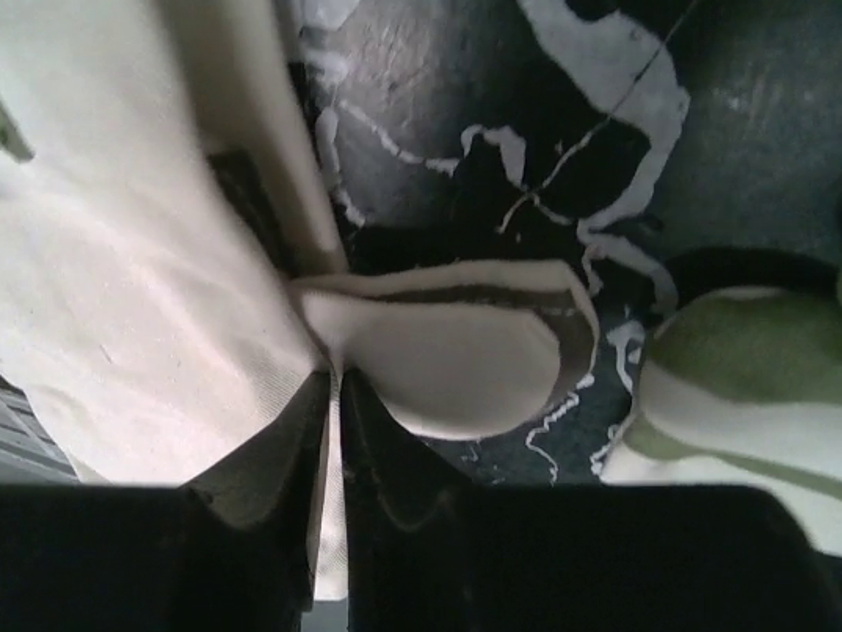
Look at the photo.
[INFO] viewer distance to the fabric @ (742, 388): 3.8 inches
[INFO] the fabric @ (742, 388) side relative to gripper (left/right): Right
